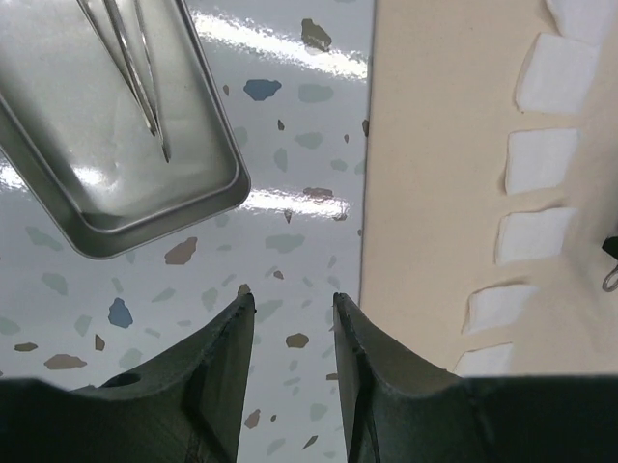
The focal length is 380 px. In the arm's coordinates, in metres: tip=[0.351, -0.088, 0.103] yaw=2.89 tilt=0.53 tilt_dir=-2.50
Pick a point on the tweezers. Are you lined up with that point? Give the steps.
Tweezers: pixel (133, 81)
Spot straight below the gripper: (247, 214)
Gap right in the picture ≈ -0.049 m
Gap up in the picture ≈ 0.075 m
Picture right, in the arm's axes = (cos(yaw), sin(yaw)) = (cos(2.89), sin(2.89)) = (-0.969, 0.249)
Picture up, in the arm's axes = (-sin(yaw), cos(yaw)) = (-0.249, -0.969)
Move = gap right · picture right + gap up · picture up = -0.049 · (-0.969, 0.249) + 0.075 · (-0.249, -0.969) = (0.029, -0.085) m
Goal = tip + move = (0.351, -0.088) + (0.029, -0.085) = (0.380, -0.173) m
Distance to move = √(0.029² + (-0.085)²) = 0.090 m
Lined up (within 0.02 m)? 0.090 ≥ 0.02, so no
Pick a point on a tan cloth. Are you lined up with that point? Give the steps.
Tan cloth: pixel (451, 55)
Spot straight below the gripper: (247, 214)
Gap right in the picture ≈ 0.130 m
Gap up in the picture ≈ 0.089 m
Picture right, in the arm's axes = (cos(yaw), sin(yaw)) = (cos(2.89), sin(2.89)) = (-0.969, 0.249)
Picture up, in the arm's axes = (-sin(yaw), cos(yaw)) = (-0.249, -0.969)
Move = gap right · picture right + gap up · picture up = 0.130 · (-0.969, 0.249) + 0.089 · (-0.249, -0.969) = (-0.148, -0.054) m
Goal = tip + move = (0.351, -0.088) + (-0.148, -0.054) = (0.203, -0.142) m
Distance to move = √((-0.148)² + (-0.054)²) = 0.158 m
Lined up (within 0.02 m)? 0.158 ≥ 0.02, so no
